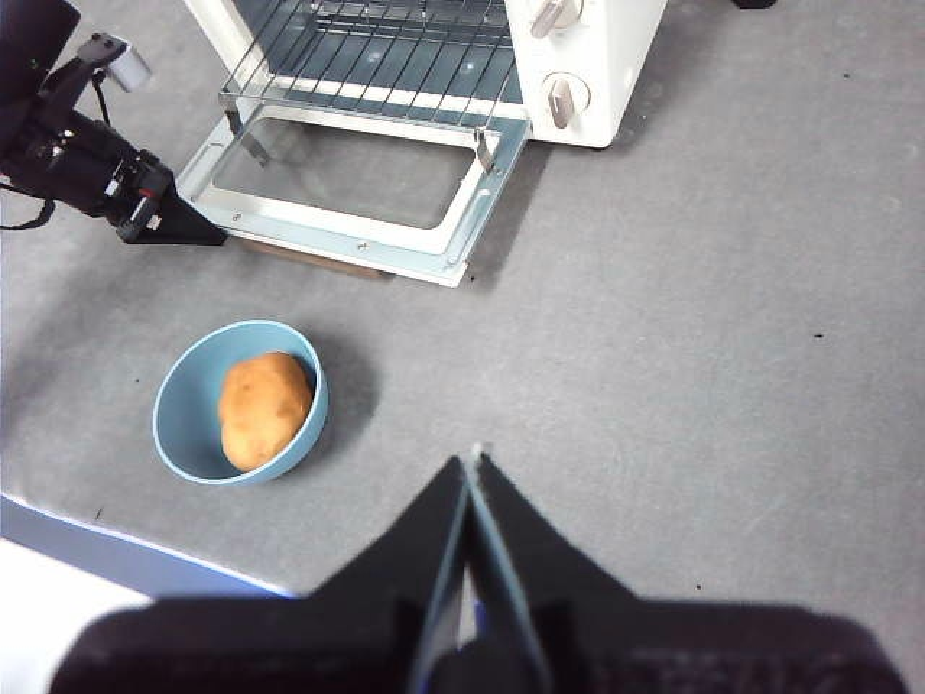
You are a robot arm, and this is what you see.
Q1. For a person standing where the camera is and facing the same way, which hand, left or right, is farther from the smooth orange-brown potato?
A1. right

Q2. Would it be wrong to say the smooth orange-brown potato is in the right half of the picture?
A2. yes

